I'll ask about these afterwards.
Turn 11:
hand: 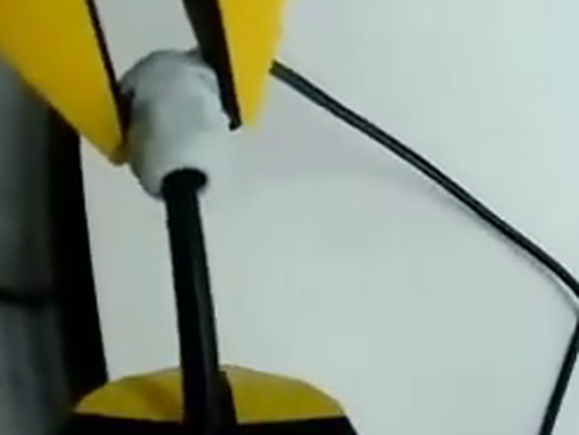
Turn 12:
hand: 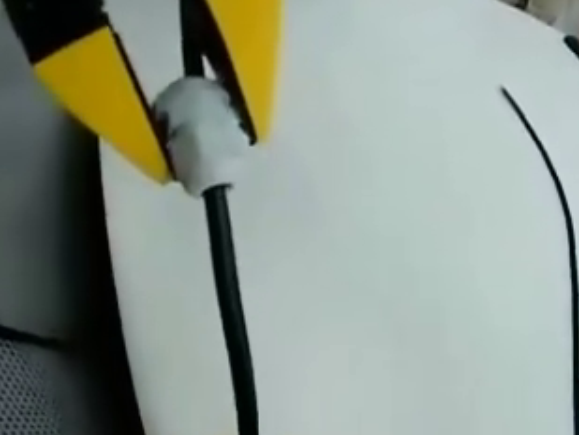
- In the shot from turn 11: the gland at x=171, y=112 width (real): 20 millimeters
